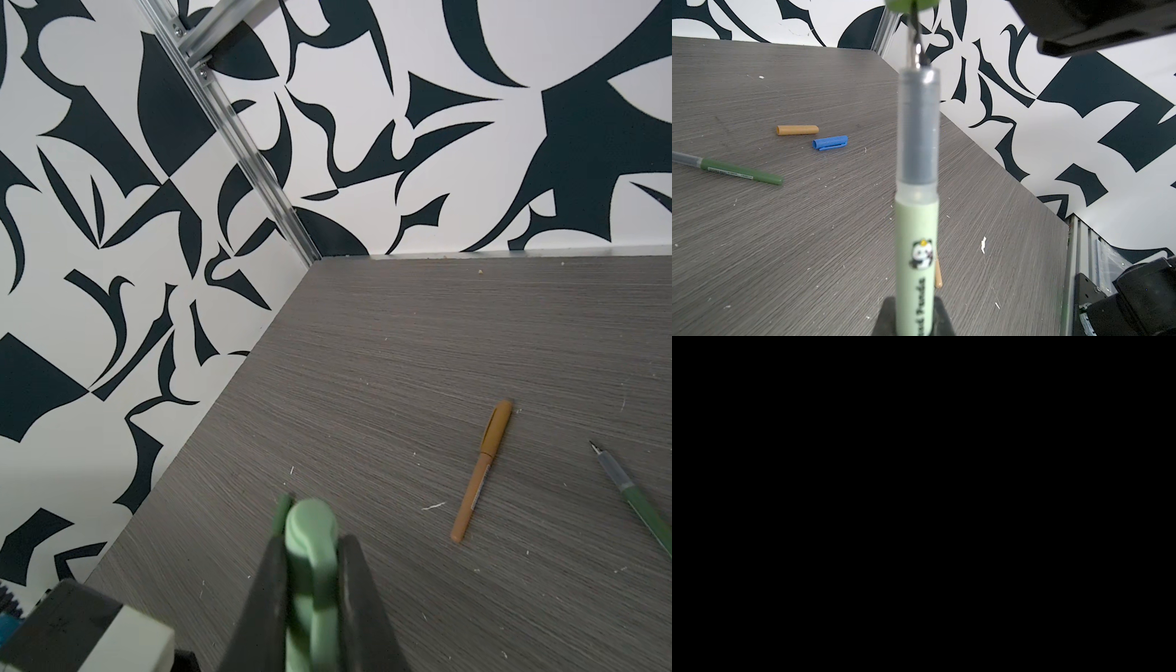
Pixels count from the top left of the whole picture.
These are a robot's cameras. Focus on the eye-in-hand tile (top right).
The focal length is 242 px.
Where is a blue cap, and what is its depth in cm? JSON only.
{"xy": [830, 142], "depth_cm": 37.3}
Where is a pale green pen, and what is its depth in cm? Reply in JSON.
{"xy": [917, 230], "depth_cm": 5.9}
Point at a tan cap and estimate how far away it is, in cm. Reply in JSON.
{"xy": [797, 130], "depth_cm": 35.9}
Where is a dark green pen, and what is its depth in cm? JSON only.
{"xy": [724, 168], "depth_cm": 26.8}
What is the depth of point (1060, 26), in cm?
8.2
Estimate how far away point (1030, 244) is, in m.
0.460
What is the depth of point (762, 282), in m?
0.224
